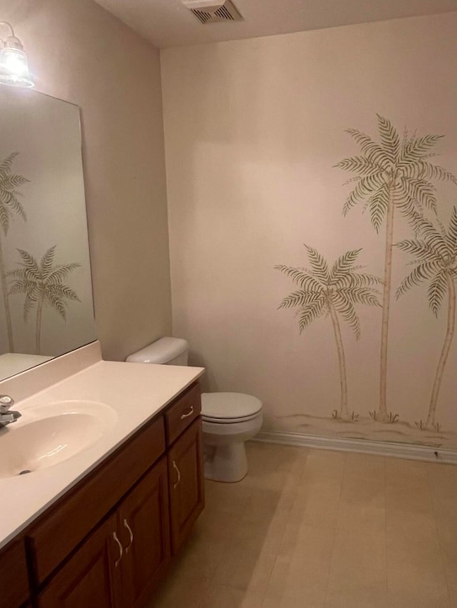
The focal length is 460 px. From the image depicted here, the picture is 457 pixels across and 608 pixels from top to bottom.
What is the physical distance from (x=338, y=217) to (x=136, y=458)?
1.81 metres

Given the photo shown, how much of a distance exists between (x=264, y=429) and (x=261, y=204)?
4.83ft

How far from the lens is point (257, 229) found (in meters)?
2.85

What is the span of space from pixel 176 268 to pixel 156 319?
39 centimetres

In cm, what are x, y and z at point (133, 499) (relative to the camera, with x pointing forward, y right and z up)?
(153, -31, -65)

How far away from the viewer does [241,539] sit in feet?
7.12

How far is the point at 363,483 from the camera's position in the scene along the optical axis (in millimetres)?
2585

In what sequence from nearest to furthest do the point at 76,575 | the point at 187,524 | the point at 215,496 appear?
the point at 76,575 < the point at 187,524 < the point at 215,496

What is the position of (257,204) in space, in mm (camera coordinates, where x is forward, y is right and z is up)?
(2821, 182, 609)

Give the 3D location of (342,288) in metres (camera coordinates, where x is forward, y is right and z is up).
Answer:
(2.76, 0.69, 0.09)

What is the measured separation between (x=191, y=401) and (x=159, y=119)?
71.4 inches

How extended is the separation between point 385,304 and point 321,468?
1056mm

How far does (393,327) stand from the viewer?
8.91 feet

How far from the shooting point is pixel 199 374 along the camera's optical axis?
201cm

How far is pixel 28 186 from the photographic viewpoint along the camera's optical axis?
5.94ft

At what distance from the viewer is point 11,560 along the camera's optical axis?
1033 millimetres

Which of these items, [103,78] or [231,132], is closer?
[103,78]

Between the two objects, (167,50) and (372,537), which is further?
(167,50)

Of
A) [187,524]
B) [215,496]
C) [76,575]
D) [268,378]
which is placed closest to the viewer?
[76,575]

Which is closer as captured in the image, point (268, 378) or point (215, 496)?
point (215, 496)

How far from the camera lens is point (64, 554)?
1.20 m

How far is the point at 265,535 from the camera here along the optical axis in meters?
2.19

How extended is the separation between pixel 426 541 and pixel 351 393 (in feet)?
3.06
